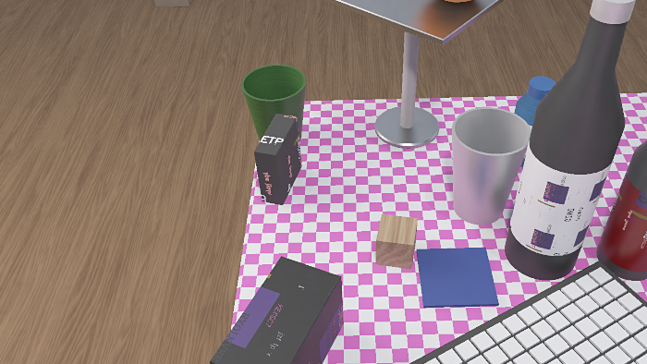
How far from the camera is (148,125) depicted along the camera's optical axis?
6.853 feet

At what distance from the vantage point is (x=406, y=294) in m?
0.65

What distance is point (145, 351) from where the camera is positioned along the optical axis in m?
1.45

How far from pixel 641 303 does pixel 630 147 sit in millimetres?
270

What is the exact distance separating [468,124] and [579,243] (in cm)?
17.3

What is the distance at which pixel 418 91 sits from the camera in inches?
85.07

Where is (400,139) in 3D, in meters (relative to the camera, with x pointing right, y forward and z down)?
(0.101, 0.821, -0.056)

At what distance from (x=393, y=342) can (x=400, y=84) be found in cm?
167.7

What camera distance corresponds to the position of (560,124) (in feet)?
1.74

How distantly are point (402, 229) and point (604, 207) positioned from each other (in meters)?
0.25

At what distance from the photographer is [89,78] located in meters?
2.31

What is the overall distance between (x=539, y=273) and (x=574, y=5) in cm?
222.7

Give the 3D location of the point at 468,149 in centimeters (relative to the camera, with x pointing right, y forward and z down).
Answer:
(14.8, 63.6, -3.3)

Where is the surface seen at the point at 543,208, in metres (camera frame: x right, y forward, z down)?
(0.209, 0.588, 0.025)

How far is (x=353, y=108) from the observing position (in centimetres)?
88.9

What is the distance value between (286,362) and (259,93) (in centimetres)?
41.9

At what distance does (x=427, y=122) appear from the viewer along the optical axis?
2.771ft

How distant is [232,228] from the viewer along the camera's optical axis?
1724 mm
